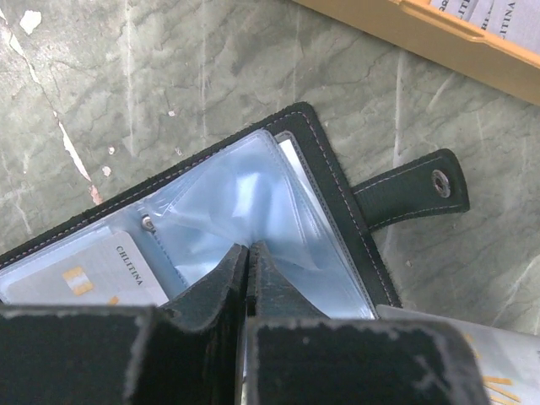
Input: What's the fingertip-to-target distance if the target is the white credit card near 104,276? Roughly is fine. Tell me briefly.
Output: Estimated at 6 cm.
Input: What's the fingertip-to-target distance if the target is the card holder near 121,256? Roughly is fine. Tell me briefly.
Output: Estimated at 5 cm.
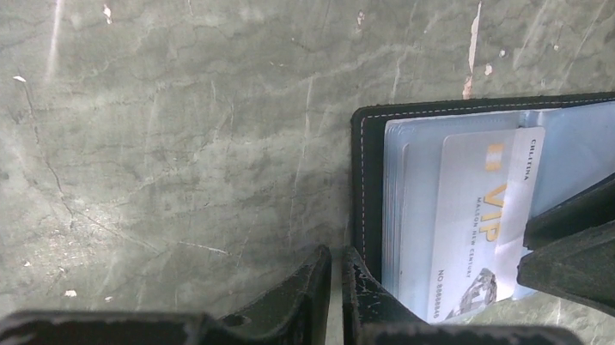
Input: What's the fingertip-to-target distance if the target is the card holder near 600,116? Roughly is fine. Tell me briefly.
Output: Estimated at 14 cm.
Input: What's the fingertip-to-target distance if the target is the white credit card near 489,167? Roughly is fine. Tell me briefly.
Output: Estimated at 7 cm.
